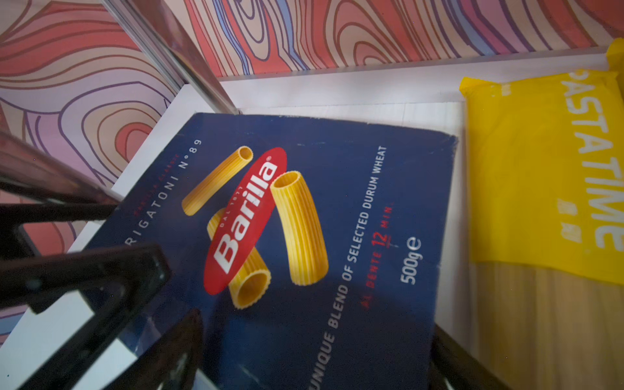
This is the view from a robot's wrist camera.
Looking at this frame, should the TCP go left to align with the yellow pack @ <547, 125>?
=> no
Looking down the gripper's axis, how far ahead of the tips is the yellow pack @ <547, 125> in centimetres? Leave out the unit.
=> 8.3
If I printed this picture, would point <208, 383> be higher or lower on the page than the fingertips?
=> lower
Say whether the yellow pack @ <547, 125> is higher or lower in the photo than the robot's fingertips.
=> higher
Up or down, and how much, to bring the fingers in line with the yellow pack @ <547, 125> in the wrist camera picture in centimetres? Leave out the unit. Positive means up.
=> 6.1
